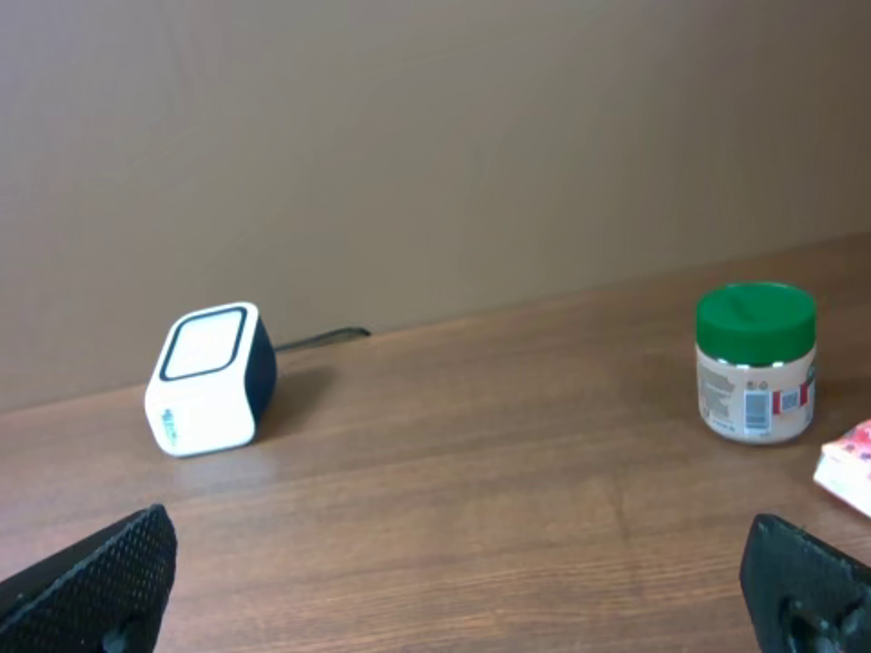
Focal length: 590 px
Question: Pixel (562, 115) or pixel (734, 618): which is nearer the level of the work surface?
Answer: It's pixel (734, 618).

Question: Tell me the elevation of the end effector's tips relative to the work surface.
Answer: The tips are 0.187 m up.

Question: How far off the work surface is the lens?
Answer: It's 0.258 m up.

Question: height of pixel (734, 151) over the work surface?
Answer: Its height is 0.109 m.

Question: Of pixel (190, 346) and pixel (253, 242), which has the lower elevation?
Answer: Pixel (190, 346) is lower.

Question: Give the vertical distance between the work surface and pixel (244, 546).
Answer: Its height is 0.000 m.

